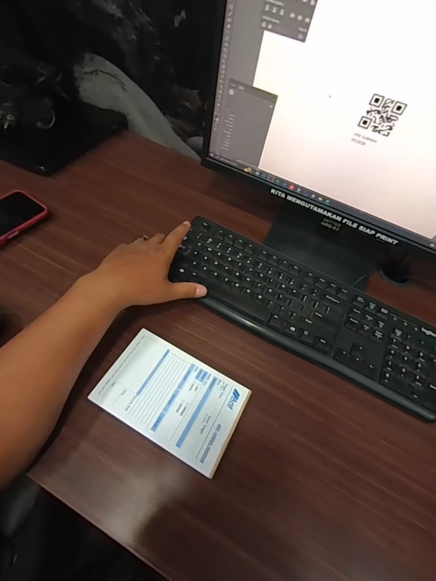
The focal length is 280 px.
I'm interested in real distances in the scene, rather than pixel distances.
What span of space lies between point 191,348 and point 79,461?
0.17m

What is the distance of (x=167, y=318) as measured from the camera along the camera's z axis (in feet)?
1.32

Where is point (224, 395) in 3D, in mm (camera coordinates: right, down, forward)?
(8, 131, 351)

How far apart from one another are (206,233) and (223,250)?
0.153 feet

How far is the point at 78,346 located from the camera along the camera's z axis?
30.5cm

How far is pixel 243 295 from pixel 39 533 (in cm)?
52.0

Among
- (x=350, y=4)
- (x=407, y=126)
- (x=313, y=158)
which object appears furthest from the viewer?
(x=313, y=158)

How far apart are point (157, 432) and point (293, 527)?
0.17 meters

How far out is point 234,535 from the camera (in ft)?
0.94

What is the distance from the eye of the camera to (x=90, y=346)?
0.32m

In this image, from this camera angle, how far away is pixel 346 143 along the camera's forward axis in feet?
1.24

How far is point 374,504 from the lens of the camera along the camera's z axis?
0.31 meters

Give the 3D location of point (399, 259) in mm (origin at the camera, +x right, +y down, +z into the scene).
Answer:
(327, -57, 509)

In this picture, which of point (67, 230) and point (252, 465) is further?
point (67, 230)

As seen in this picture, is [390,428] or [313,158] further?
[313,158]

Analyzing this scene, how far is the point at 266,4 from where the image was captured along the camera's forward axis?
316 mm

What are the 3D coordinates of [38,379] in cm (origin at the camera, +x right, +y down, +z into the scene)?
(-17.4, 8.6, 27.3)

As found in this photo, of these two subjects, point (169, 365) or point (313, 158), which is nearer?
point (169, 365)

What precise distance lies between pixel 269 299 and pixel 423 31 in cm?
33.0

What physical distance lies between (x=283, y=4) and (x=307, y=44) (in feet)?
0.15

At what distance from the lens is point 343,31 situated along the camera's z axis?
304 millimetres

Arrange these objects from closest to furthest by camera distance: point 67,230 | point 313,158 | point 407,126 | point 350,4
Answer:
point 350,4
point 407,126
point 313,158
point 67,230

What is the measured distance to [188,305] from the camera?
419mm
